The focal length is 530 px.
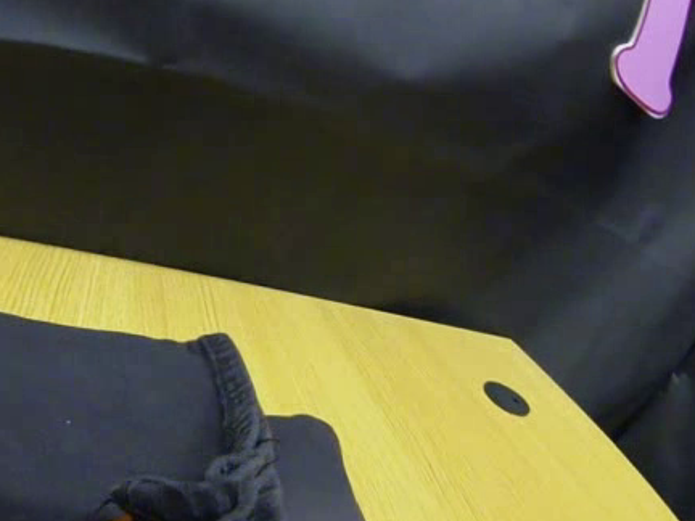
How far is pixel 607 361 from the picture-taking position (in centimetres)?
69.4

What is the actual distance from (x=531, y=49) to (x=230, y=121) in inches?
11.13

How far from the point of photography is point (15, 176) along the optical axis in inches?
12.22

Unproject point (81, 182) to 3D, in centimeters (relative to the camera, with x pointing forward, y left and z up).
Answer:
(33.4, 18.8, 7.0)

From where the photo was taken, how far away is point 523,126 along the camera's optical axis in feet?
1.487

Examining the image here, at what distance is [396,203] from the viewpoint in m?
0.452

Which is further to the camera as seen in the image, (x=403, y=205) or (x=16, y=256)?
(x=403, y=205)

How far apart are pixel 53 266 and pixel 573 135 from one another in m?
0.498

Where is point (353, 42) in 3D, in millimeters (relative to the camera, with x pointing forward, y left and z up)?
(356, -15, 183)

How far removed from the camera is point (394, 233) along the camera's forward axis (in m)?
0.472

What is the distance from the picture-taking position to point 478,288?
0.556m

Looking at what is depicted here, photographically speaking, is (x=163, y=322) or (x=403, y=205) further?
(x=403, y=205)

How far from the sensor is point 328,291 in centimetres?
48.4

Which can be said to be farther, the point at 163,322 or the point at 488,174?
the point at 488,174

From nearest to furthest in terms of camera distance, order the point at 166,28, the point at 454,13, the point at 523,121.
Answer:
1. the point at 166,28
2. the point at 454,13
3. the point at 523,121

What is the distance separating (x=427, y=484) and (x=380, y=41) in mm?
352

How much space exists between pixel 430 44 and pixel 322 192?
16.7cm

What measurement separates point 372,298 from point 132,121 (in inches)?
11.55

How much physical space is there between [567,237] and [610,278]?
0.121m

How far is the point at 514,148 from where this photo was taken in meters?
0.464

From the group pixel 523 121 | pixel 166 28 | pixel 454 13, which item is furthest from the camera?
pixel 523 121

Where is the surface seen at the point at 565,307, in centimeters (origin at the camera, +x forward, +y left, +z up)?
(61.7, -28.2, -5.8)

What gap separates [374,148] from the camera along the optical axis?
411 mm
